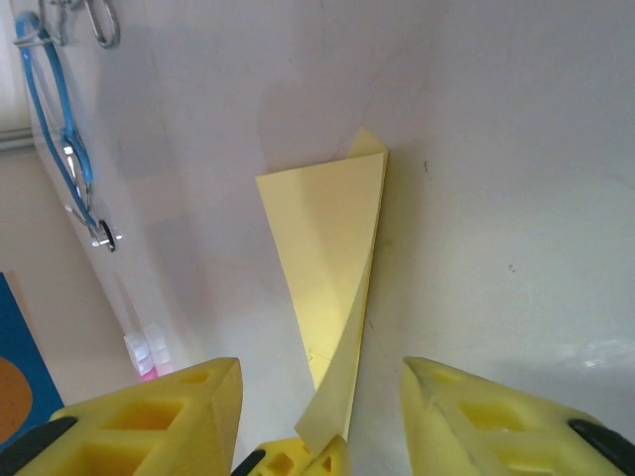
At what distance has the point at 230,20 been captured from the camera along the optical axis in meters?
0.177

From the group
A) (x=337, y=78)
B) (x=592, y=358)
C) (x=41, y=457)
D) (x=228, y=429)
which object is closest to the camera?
(x=41, y=457)

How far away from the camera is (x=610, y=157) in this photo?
91mm

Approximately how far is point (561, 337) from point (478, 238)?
0.037 metres

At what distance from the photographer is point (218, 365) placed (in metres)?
0.085

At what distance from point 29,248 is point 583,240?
84.9cm

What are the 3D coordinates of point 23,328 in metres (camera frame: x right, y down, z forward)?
(-0.504, 0.157, 0.666)

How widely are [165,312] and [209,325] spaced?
0.131 metres

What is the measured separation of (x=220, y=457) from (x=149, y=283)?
16.17 inches

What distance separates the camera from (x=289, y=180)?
0.184m

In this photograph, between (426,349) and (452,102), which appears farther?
(426,349)

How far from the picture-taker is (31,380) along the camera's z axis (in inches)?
25.54

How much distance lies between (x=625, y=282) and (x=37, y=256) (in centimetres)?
85.0

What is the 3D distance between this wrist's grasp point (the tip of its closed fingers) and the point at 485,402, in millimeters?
38

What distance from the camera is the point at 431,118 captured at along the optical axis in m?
0.121

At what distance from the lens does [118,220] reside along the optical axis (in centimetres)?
46.0

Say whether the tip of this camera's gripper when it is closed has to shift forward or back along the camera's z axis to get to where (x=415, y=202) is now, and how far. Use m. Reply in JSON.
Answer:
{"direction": "forward", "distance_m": 0.042}

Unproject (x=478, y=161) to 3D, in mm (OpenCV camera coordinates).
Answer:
(48, -23, 114)

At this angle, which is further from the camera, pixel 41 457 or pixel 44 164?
pixel 44 164

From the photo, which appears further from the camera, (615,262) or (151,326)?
(151,326)

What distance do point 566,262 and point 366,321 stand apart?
91mm

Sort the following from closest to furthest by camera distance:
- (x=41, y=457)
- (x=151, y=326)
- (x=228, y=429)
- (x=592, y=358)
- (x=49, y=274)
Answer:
(x=41, y=457)
(x=228, y=429)
(x=592, y=358)
(x=151, y=326)
(x=49, y=274)

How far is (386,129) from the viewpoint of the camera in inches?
5.31

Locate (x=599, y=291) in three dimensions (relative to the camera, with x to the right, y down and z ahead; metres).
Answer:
(0.075, 0.014, 0.102)

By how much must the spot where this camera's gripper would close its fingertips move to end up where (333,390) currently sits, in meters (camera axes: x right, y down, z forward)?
(0.007, 0.038, 0.089)

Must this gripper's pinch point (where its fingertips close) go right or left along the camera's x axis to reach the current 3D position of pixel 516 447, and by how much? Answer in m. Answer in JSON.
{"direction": "right", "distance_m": 0.029}

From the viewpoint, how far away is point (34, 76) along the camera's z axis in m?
0.534
